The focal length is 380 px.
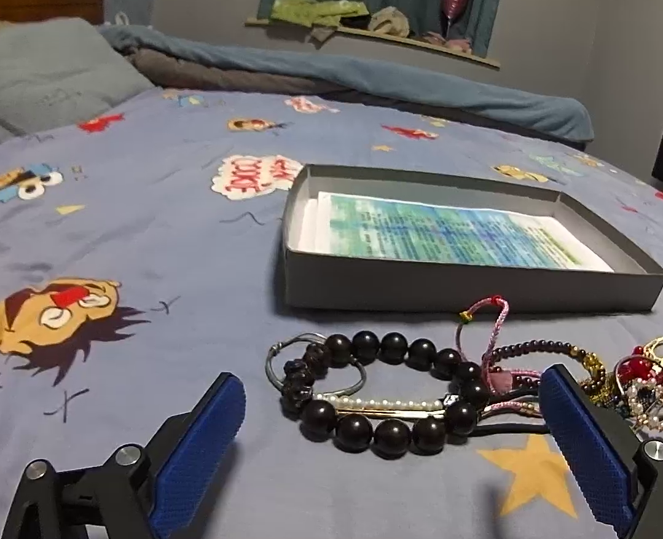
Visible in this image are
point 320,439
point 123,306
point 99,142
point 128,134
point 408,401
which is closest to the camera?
point 320,439

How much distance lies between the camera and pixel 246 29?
1.93 metres

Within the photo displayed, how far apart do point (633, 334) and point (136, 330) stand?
0.31m

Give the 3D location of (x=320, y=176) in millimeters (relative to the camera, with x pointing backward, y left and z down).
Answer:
(-368, 12, -91)

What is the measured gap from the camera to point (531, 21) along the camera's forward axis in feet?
6.06

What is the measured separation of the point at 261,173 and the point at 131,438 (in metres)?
0.34

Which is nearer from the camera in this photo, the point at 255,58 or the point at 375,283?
the point at 375,283

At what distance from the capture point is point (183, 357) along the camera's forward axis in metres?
0.17

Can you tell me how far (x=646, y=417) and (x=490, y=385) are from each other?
0.292ft

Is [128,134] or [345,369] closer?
[345,369]

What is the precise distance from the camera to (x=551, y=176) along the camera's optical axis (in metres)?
0.62

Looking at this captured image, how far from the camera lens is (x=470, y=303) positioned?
0.22 metres

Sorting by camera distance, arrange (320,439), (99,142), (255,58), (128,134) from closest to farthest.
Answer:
(320,439), (99,142), (128,134), (255,58)

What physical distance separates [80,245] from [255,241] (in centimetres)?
14.3

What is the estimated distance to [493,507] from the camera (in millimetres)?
110

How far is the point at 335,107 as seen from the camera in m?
0.99

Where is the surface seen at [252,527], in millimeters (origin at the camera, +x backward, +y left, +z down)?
(-103, 30, 84)

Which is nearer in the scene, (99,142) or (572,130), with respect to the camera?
(99,142)

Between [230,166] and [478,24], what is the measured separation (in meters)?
2.38

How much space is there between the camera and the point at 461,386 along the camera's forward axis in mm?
157

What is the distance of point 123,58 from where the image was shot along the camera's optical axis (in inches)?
36.22

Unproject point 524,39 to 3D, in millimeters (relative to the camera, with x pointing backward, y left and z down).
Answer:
(-1922, -1203, -1539)

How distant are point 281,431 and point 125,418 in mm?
66
